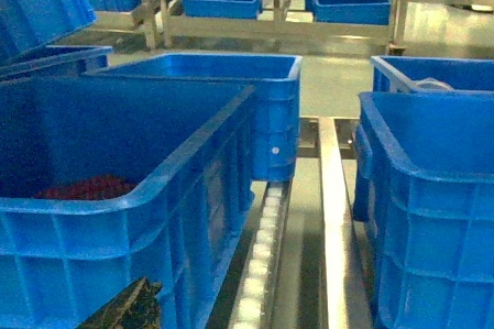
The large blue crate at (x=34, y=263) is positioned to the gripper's left.
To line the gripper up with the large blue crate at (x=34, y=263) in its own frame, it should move 6 in to the left and 3 in down.
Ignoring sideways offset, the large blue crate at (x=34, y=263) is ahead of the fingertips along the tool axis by 5 in.
